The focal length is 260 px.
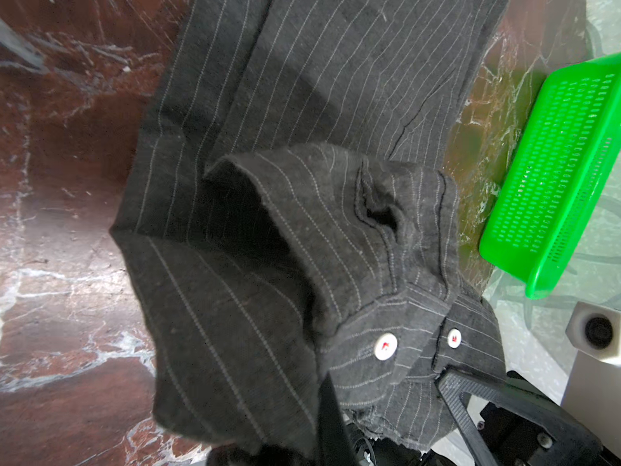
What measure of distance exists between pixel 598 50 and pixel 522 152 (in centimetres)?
35.4

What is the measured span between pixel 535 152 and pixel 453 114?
25.4 centimetres

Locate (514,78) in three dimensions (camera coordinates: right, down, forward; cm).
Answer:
(28.4, -20.1, 36.3)

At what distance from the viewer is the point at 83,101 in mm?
116

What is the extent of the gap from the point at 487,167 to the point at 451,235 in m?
0.32

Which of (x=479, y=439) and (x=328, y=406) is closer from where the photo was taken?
(x=328, y=406)

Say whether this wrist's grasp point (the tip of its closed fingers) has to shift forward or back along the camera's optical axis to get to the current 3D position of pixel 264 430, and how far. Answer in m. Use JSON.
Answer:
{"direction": "back", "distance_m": 0.030}

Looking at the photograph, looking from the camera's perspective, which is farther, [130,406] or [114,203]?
[130,406]

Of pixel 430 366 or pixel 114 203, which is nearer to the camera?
pixel 114 203

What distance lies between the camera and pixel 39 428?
0.470 ft

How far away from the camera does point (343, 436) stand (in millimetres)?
63

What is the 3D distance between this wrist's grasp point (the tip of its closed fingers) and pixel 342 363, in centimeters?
1.4

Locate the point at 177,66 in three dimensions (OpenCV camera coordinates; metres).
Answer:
(-0.065, -0.077, 0.129)

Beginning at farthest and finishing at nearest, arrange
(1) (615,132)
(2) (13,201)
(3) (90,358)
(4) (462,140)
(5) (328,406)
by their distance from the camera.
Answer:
(1) (615,132) > (4) (462,140) > (3) (90,358) > (2) (13,201) > (5) (328,406)

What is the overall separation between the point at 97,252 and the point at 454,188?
7.80 inches

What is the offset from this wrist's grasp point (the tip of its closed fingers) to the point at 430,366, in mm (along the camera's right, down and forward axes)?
(81, 32, 80)

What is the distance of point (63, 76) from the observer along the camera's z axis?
110mm

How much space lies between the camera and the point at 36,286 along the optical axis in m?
0.12

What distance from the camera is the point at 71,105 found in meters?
0.11

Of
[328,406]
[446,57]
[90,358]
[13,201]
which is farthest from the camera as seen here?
[446,57]

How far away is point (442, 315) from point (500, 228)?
387mm

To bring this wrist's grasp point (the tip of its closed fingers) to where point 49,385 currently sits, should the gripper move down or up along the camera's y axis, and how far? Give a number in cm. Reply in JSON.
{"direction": "down", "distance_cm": 2.6}

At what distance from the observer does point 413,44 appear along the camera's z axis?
0.20 metres

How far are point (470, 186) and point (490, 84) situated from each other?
0.12 meters

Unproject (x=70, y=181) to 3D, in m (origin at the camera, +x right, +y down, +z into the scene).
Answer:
(-0.111, -0.022, 0.121)

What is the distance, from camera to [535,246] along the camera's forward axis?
15.31 inches

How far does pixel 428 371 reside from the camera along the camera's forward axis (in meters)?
0.17
